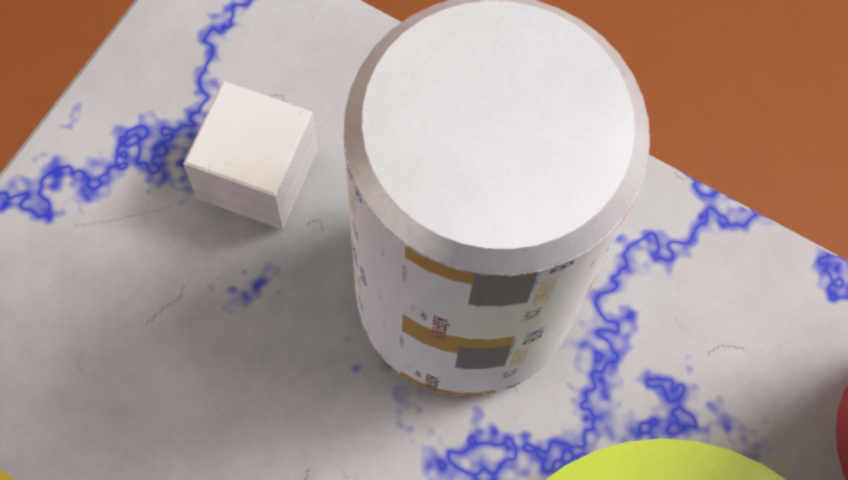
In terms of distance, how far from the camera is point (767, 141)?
1.227m

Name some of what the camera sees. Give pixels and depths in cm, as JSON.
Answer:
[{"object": "can", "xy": [486, 186], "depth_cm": 25.9}]

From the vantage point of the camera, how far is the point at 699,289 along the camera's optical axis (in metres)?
0.381

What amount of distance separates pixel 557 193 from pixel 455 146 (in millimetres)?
24

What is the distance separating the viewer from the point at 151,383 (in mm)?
367

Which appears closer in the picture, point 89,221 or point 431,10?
point 431,10

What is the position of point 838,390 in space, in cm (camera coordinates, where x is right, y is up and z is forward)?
(12.4, -4.5, 37.2)

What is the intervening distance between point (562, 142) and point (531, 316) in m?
0.049

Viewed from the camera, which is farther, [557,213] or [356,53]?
[356,53]

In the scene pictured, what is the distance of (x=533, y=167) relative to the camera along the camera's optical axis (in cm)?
26.1

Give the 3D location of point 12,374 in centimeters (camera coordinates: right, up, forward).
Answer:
(-12.1, -4.0, 36.6)

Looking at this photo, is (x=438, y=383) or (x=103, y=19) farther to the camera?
(x=103, y=19)

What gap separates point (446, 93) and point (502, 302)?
4.8cm

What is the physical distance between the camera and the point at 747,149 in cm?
122.4

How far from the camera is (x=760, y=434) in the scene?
1.202ft

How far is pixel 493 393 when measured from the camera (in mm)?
364

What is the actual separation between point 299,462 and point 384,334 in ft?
0.166

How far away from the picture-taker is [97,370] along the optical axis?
368mm
